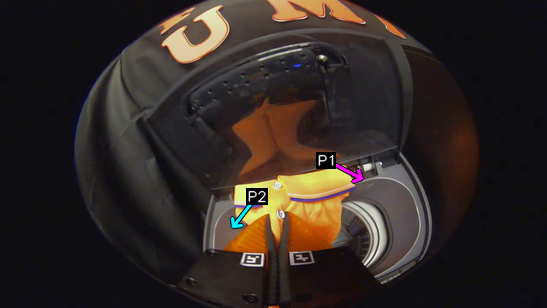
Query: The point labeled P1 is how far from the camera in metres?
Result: 0.183 m
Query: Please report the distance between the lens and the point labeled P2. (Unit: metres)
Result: 0.242 m
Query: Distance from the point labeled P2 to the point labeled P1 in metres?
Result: 0.253 m
